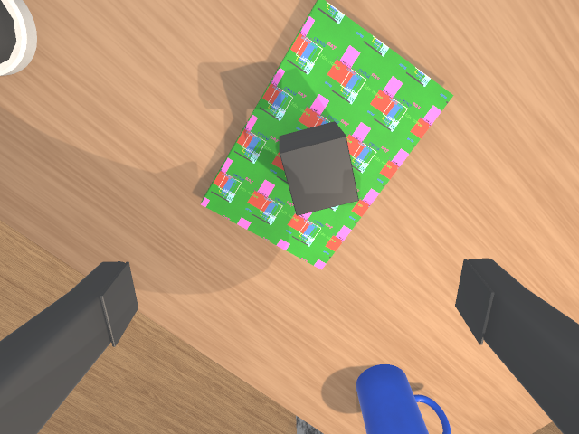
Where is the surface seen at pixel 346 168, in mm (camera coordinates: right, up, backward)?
(51, 44, -348)

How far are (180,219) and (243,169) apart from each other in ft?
0.346

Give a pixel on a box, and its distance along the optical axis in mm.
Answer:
(317,168), 348 mm

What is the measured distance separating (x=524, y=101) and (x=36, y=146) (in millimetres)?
535

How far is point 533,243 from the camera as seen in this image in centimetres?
49.0

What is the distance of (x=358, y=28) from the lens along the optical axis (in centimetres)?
37.1

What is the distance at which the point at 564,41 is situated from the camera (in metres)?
0.396

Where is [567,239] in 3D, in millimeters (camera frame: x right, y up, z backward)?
(352, -28, -489)

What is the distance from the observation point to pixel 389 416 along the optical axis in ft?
1.595

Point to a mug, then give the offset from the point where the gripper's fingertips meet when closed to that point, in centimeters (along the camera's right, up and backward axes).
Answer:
(393, 402), offset (13.3, -21.9, -37.2)

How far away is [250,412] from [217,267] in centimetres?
164.9

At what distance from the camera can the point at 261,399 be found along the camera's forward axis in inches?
72.58

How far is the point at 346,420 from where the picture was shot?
23.92 inches

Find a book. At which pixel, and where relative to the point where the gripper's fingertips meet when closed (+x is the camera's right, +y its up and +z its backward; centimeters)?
(316, 95), offset (2.5, 14.7, -26.5)

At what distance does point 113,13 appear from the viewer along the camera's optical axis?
375mm

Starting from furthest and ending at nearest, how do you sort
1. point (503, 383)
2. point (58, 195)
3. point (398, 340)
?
point (503, 383) > point (398, 340) > point (58, 195)

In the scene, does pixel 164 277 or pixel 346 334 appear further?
pixel 346 334

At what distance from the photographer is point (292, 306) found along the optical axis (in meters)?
0.519

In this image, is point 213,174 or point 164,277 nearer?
point 213,174

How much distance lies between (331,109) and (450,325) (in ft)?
1.141
